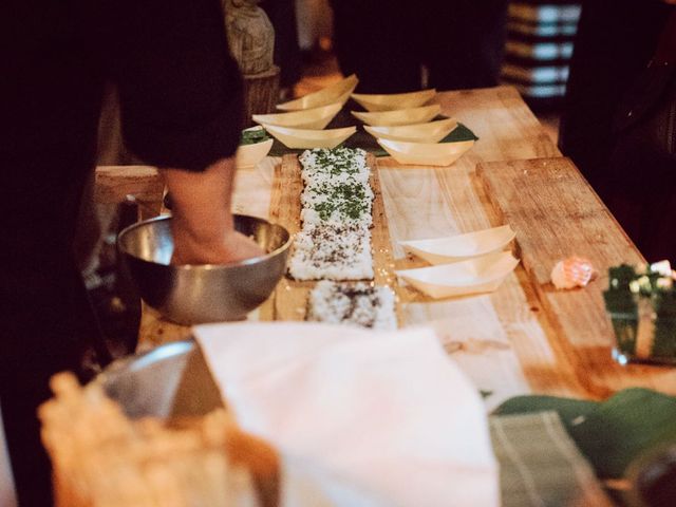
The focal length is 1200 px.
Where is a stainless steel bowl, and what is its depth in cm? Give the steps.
Pixel: (202, 280)
Edge pixels: (126, 267), (282, 274)
Apparent size = √((282 - 126)² + (274 - 267)²) = 156 px
True size ≈ 22.0 cm
Depth = focal length × true size / apparent size = 1200 × 22.0 / 156 = 169.2 cm
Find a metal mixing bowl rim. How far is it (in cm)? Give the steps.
Pixel: (207, 266)
Edge pixels: (116, 241), (285, 249)
Apparent size = √((285 - 116)² + (249 - 241)²) = 169 px
True size ≈ 23.5 cm
Depth = focal length × true size / apparent size = 1200 × 23.5 / 169 = 166.9 cm
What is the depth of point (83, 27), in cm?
157.0
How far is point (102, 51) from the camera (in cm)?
156.1
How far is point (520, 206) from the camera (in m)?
2.152
